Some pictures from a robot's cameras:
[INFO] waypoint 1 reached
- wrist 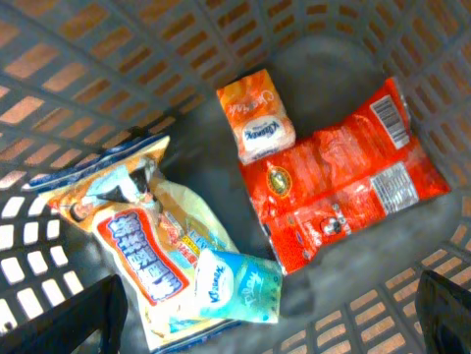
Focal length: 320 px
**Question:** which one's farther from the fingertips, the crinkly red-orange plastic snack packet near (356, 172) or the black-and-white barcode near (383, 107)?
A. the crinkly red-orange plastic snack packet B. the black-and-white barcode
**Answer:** B. the black-and-white barcode

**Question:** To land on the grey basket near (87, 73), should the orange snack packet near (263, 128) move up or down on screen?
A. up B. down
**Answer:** A. up

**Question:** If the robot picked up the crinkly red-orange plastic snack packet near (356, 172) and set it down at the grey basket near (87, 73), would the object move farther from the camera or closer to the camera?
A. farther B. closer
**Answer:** B. closer

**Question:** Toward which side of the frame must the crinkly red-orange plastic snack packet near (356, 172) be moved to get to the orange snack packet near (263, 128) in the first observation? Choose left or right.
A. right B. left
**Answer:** B. left

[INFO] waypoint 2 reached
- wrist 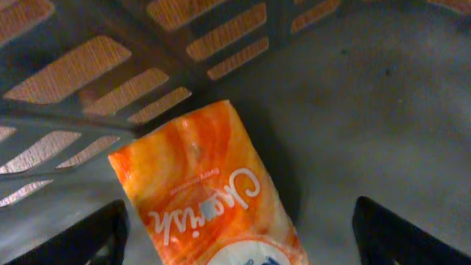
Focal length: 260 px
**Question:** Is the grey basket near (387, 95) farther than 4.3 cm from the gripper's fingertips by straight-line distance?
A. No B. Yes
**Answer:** B. Yes

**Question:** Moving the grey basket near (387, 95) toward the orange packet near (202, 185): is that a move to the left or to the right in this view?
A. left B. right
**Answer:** A. left

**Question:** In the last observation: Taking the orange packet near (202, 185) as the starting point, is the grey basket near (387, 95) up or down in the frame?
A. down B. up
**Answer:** B. up

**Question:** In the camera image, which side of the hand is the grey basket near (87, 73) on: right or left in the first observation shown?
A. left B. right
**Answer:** A. left

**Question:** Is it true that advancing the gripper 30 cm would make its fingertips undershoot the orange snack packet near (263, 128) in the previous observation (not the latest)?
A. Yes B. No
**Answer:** B. No

